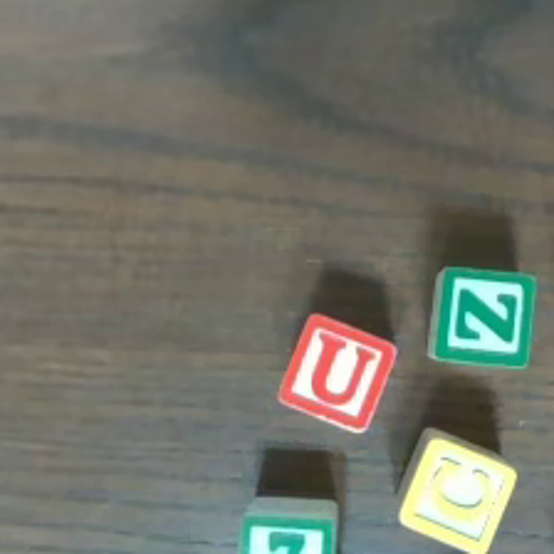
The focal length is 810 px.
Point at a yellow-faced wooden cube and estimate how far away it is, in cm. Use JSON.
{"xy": [458, 483], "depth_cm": 25.4}
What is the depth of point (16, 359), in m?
0.289
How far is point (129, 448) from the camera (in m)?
0.287
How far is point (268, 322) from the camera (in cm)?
28.8
